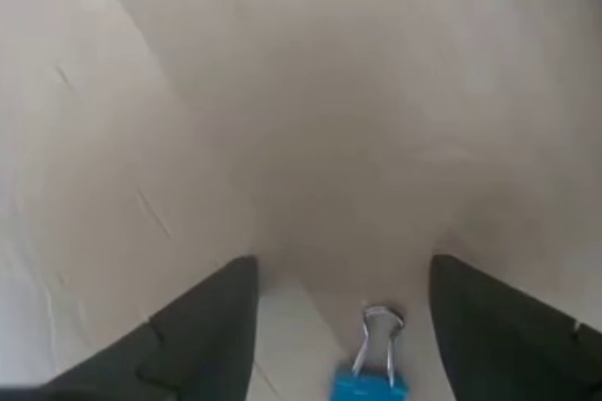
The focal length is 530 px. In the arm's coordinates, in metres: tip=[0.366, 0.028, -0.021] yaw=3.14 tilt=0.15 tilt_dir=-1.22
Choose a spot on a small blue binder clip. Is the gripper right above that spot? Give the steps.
Small blue binder clip: at (367, 385)
Where the gripper would land: (351, 289)
Gap right in the image ≈ 0.003 m
Gap up in the image ≈ -0.018 m
Image right, in the arm's axes = (cos(yaw), sin(yaw)) = (cos(3.14), sin(3.14)) = (-1.000, 0.002)
Image up, in the arm's axes = (-sin(yaw), cos(yaw)) = (-0.002, -1.000)
Move = gap right × image right + gap up × image up = 0.003 × (-1.000, 0.002) + (-0.018) × (-0.002, -1.000) = (-0.003, 0.018) m
New position = tip + move = (0.366, 0.028) + (-0.003, 0.018) = (0.363, 0.046) m
Distance to move = √((-0.003)² + 0.018²) = 0.018 m
Lined up (within 0.02 m)? 0.018 < 0.02, so yes
